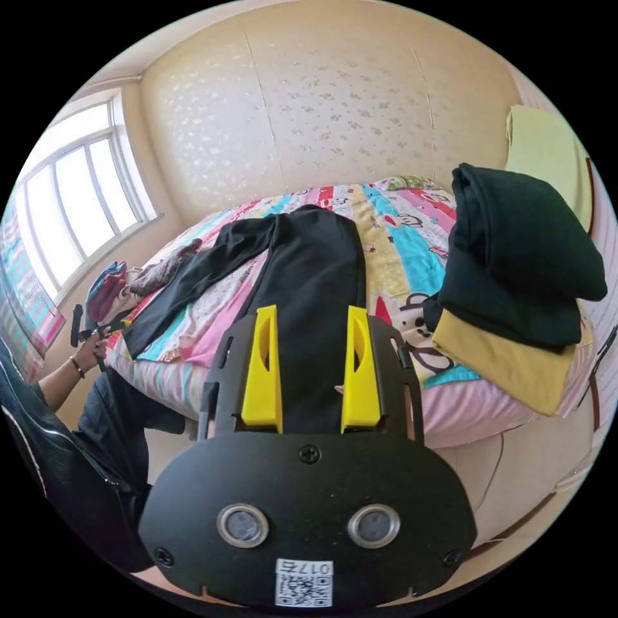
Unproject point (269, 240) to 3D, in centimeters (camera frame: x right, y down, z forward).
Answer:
(-13.6, -25.5, 58.3)

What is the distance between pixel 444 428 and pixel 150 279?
0.948 meters

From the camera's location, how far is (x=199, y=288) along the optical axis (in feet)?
1.498

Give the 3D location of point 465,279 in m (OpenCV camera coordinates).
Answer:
(0.191, -0.043, 0.168)

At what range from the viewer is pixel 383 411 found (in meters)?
0.060

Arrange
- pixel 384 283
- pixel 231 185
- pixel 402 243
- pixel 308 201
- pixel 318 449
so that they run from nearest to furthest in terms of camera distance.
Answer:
pixel 318 449 → pixel 384 283 → pixel 402 243 → pixel 308 201 → pixel 231 185

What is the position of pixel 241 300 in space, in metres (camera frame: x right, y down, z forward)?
(-0.154, -0.032, 0.397)

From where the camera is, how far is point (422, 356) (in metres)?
0.212

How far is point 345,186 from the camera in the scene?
1.151 metres

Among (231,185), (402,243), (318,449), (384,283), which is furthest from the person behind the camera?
(231,185)

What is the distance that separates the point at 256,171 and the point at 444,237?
58.51 inches

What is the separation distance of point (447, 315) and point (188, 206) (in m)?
2.202

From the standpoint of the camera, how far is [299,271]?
0.415m

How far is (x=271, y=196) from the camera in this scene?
134.5 centimetres

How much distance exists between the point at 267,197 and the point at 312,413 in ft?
5.455

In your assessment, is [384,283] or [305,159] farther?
[305,159]

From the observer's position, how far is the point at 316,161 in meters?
1.098

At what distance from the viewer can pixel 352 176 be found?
114.4cm

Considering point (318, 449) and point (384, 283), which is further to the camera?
point (384, 283)

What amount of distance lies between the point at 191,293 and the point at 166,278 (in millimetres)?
254

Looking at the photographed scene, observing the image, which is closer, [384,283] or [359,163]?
[384,283]

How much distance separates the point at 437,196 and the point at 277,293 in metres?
1.114

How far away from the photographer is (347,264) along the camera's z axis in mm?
386
